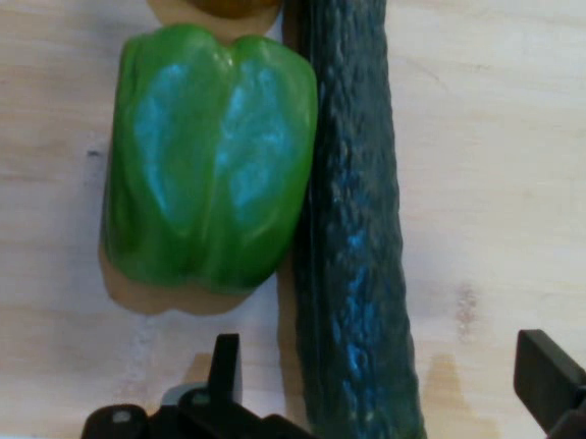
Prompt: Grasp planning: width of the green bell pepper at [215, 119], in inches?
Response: About 2.4in

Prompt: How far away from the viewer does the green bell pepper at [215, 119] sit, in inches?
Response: About 7.1in

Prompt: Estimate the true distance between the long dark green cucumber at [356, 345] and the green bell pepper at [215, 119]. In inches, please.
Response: About 3.2in

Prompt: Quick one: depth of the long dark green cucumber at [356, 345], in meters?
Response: About 0.192m

